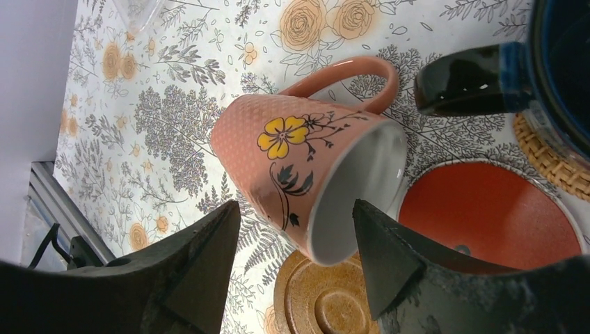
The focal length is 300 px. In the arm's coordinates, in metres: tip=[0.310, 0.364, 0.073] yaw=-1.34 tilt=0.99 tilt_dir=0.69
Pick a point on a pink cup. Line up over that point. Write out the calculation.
Pink cup: at (306, 156)
Where the gripper would land: (296, 207)
Gap right in the picture ≈ 0.015 m
Gap up in the picture ≈ 0.024 m
Picture right, in the arm's axes = (cos(yaw), sin(yaw)) = (cos(-1.34), sin(-1.34)) = (0.229, -0.973)
Picture up, in the arm's axes = (-sin(yaw), cos(yaw)) = (0.973, 0.229)
Move = gap right × picture right + gap up × picture up = 0.015 × (0.229, -0.973) + 0.024 × (0.973, 0.229) = (0.027, -0.009) m
Goal = tip + move = (0.310, 0.364) + (0.027, -0.009) = (0.337, 0.355) m
Distance to move = √(0.027² + (-0.009)²) = 0.028 m
Lined up to begin with (within 0.02 m)? 0.028 ≥ 0.02, so no
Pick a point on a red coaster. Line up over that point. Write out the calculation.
Red coaster: at (487, 209)
Where the gripper would land: (296, 207)
Gap right in the picture ≈ 0.079 m
Gap up in the picture ≈ -0.003 m
Picture right, in the arm's axes = (cos(yaw), sin(yaw)) = (cos(-1.34), sin(-1.34)) = (0.229, -0.973)
Picture up, in the arm's axes = (-sin(yaw), cos(yaw)) = (0.973, 0.229)
Move = gap right × picture right + gap up × picture up = 0.079 × (0.229, -0.973) + (-0.003) × (0.973, 0.229) = (0.015, -0.078) m
Goal = tip + move = (0.310, 0.364) + (0.015, -0.078) = (0.325, 0.286) m
Distance to move = √(0.015² + (-0.078)²) = 0.079 m
Lined up to begin with (within 0.02 m)? 0.079 ≥ 0.02, so no
